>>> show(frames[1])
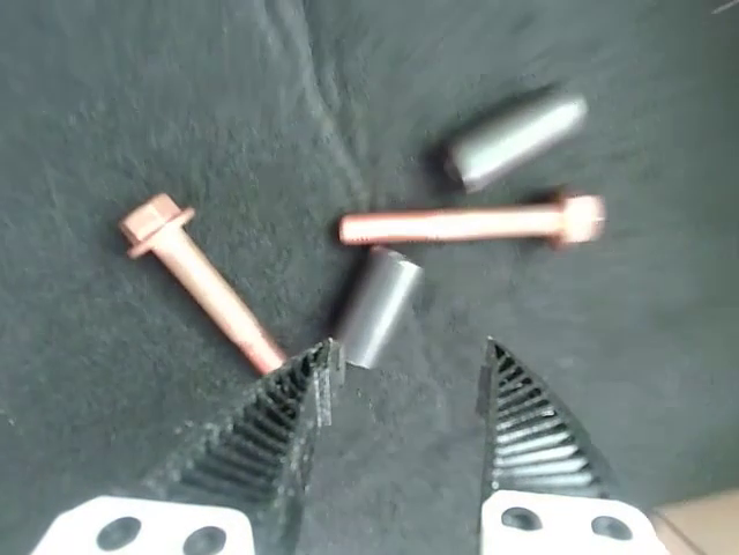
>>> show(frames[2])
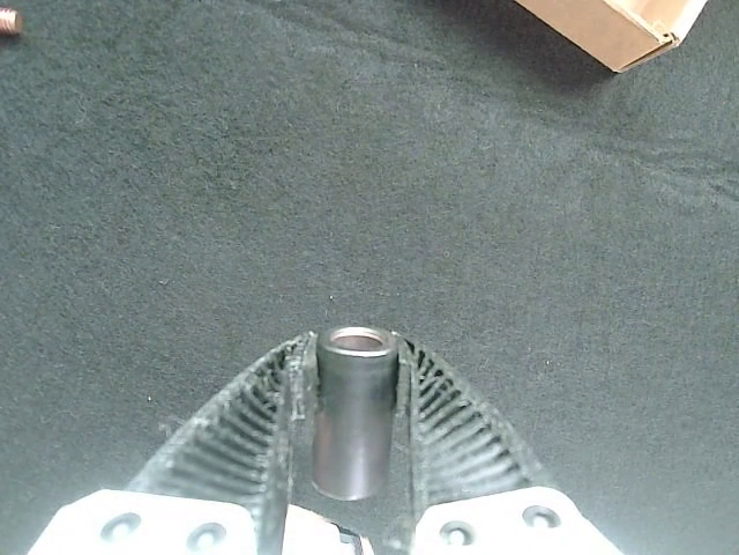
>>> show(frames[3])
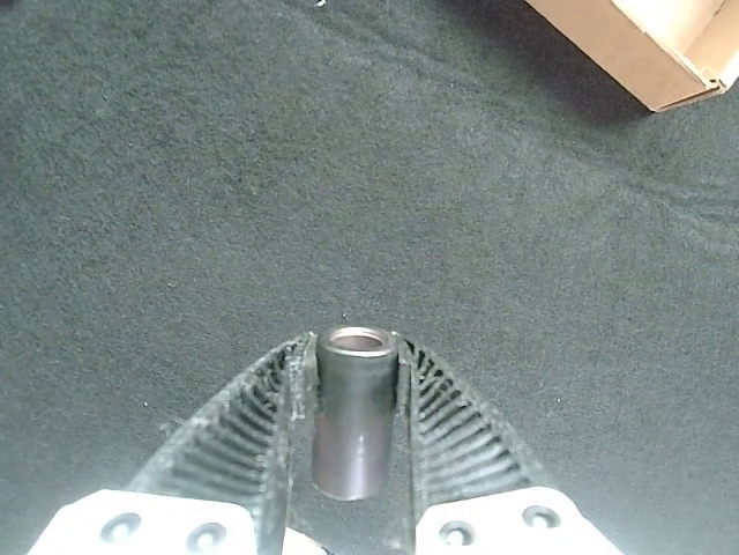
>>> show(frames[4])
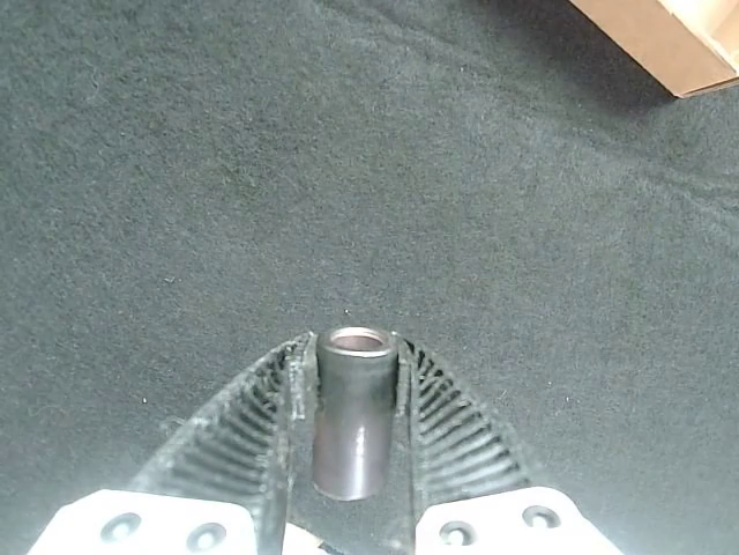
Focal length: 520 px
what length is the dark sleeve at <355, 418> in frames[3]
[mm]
~43 millimetres

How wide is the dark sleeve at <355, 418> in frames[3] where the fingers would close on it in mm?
~19 millimetres

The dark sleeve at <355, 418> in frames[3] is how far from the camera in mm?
~127 millimetres

